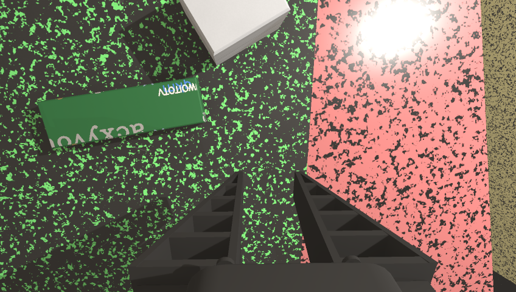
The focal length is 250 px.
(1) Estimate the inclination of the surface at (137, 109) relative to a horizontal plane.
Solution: 0 deg
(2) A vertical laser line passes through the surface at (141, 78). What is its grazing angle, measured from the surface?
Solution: 90 deg
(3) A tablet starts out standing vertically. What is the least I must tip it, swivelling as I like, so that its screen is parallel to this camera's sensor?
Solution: 79 deg
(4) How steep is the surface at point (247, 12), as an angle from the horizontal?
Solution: 0 deg
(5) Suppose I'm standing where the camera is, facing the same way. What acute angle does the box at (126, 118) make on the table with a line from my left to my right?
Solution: 9 deg
